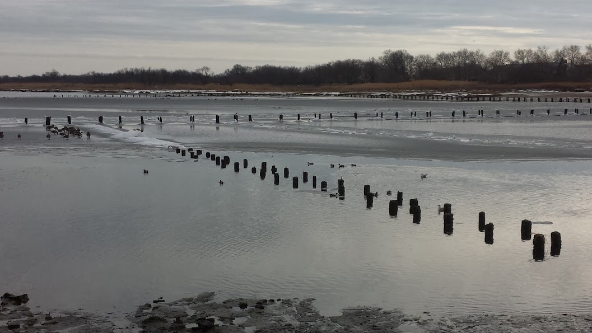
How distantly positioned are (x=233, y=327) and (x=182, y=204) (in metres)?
9.69

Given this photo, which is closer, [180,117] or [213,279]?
[213,279]

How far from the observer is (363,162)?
92.7 ft

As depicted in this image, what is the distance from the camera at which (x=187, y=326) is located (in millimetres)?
9256

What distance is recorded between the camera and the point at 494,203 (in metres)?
18.1

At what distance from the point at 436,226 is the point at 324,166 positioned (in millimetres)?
11451

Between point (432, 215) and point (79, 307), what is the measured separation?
9213 mm

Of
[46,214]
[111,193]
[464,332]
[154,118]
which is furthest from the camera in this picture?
[154,118]

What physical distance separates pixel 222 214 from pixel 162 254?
4.12 meters

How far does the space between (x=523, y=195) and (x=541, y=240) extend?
7.11m

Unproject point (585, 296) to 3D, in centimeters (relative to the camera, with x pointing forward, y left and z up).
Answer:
(1051, -444, -199)

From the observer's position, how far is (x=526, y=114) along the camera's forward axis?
72.9 m

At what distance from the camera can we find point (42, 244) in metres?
13.9

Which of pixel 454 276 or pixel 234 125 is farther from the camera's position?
pixel 234 125

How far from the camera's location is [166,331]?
902 cm

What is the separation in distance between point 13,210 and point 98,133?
2861 centimetres

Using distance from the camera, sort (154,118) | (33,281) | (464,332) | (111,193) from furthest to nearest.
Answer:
(154,118) → (111,193) → (33,281) → (464,332)

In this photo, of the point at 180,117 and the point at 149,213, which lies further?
the point at 180,117

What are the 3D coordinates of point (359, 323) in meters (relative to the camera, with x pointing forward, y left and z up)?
(9.37, -0.86, -2.13)

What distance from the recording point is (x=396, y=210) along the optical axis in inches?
662

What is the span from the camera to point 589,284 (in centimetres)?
1113

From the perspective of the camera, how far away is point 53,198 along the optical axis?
19448 mm

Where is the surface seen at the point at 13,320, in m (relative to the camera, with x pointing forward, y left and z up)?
(9.45, 3.84, -2.09)
